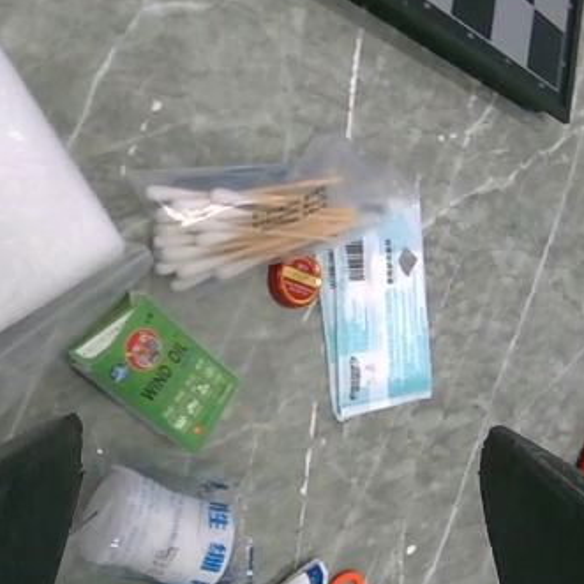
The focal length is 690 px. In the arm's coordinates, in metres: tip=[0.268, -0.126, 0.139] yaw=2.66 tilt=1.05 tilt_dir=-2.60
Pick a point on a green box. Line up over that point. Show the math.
Green box: at (138, 357)
Going straight down, the gripper lands at: (47, 389)
Offset right in the image: about 0.027 m
Offset up in the image: about 0.012 m
Image right, in the arm's axes = (cos(yaw), sin(yaw)) = (cos(2.66), sin(2.66)) = (-0.886, 0.463)
Image up, in the arm's axes = (-sin(yaw), cos(yaw)) = (-0.463, -0.886)
Move = offset right * image right + offset up * image up = 0.027 * (-0.886, 0.463) + 0.012 * (-0.463, -0.886) = (-0.029, 0.002) m
New position = tip + move = (0.268, -0.126) + (-0.029, 0.002) = (0.239, -0.124) m
Distance to move = sqrt((-0.029)^2 + 0.002^2) = 0.029 m
Lined up to begin with (within 0.02 m)? 0.029 >= 0.02, so no
